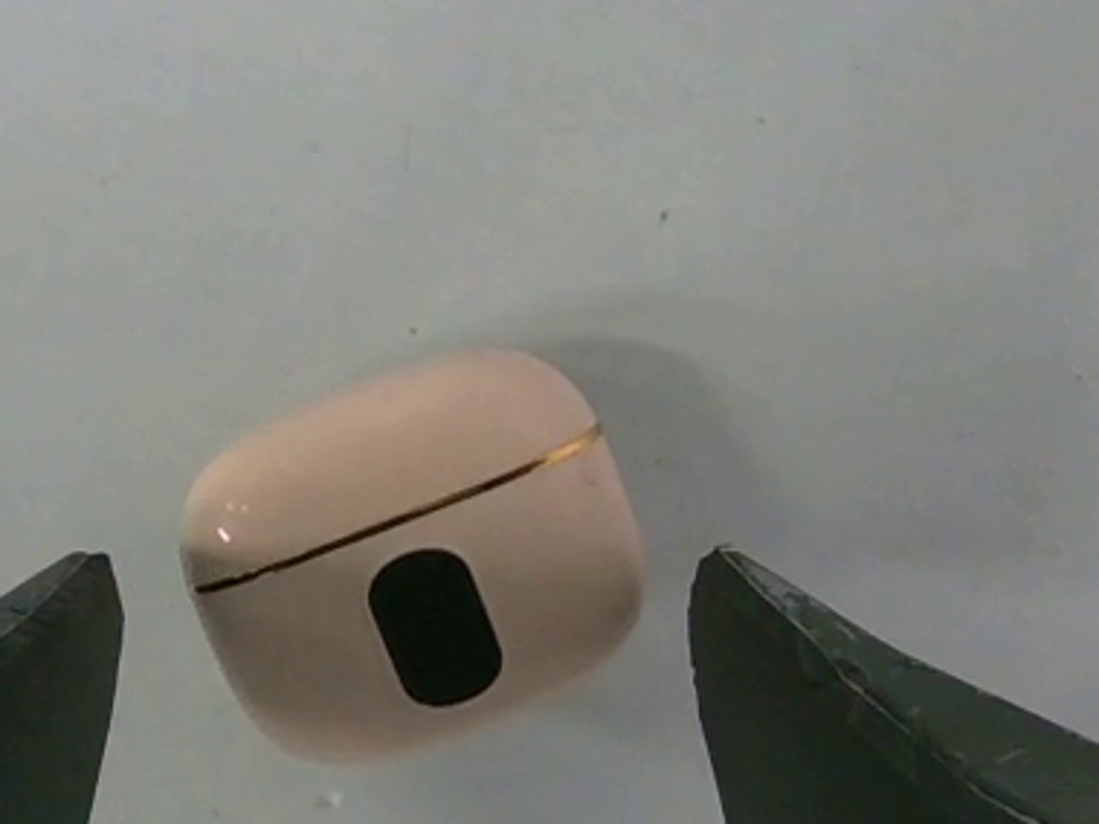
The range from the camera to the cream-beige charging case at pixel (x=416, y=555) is 14.1 cm.
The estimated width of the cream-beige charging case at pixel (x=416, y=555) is 5.1 cm.
